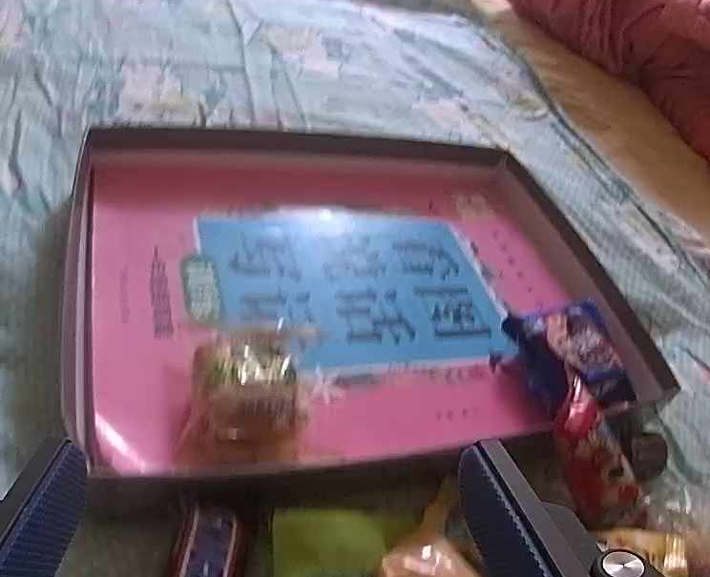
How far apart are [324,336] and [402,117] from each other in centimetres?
26.9

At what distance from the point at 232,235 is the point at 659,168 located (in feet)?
1.757

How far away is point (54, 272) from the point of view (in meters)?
0.268

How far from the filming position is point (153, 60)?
44.4 cm

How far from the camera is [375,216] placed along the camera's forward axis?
372mm

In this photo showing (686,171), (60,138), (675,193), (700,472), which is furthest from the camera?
(686,171)

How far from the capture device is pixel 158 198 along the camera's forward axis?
325mm

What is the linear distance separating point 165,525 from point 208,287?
0.419 ft

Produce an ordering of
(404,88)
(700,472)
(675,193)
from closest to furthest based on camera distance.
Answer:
(700,472)
(404,88)
(675,193)

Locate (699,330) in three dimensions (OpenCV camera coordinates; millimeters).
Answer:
(279, 33, 416)

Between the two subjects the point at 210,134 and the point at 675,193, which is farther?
the point at 675,193

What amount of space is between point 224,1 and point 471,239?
0.388 metres

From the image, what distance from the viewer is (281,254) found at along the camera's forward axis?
12.71 inches

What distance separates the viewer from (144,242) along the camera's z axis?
0.299 meters

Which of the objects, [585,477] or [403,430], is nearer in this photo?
[585,477]

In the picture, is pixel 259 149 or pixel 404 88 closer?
pixel 259 149

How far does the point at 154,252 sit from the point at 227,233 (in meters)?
0.045

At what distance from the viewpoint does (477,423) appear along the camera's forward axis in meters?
0.276

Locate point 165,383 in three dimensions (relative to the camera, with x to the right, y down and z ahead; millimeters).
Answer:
(-81, 41, 242)

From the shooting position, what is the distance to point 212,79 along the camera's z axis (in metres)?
0.447

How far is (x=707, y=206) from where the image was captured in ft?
1.989

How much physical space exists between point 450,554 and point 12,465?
0.171 m

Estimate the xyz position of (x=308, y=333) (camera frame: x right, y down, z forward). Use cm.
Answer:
(-2.3, 2.2, 28.8)
